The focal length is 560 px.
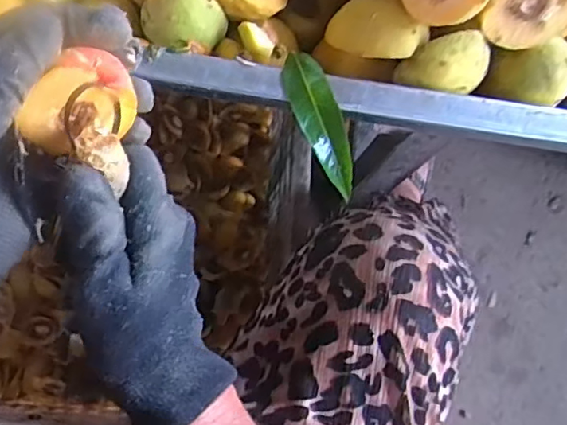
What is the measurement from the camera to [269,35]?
358 mm

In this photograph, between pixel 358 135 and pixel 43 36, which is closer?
pixel 43 36

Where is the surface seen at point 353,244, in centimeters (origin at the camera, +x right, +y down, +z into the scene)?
(4.3, 2.0, 36.5)

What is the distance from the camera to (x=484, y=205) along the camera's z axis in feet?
2.685

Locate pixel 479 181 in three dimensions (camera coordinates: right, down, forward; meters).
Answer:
(0.269, -0.045, 0.828)

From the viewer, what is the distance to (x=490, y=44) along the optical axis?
1.169 feet

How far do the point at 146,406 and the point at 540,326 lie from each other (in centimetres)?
65.5

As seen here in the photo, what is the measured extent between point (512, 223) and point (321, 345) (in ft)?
1.817

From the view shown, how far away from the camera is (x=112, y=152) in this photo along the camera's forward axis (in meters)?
0.257

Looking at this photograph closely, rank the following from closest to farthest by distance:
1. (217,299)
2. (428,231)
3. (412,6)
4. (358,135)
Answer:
(412,6), (428,231), (217,299), (358,135)

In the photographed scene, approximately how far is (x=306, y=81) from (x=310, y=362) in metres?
0.168

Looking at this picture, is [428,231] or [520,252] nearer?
[428,231]

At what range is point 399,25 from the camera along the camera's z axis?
1.123 ft

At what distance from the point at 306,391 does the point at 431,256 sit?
0.112 metres

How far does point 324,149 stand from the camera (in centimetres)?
34.4

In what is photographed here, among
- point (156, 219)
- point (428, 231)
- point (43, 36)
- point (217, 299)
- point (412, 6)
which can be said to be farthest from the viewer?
point (217, 299)

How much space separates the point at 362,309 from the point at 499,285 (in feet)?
1.653

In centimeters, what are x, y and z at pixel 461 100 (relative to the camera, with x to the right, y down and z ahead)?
(10.6, -6.9, 35.5)

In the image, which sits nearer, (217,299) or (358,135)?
(217,299)

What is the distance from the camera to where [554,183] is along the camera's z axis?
0.826 m

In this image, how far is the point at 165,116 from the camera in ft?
2.034

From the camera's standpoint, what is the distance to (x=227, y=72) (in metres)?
0.337

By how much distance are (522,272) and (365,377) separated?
0.533 meters
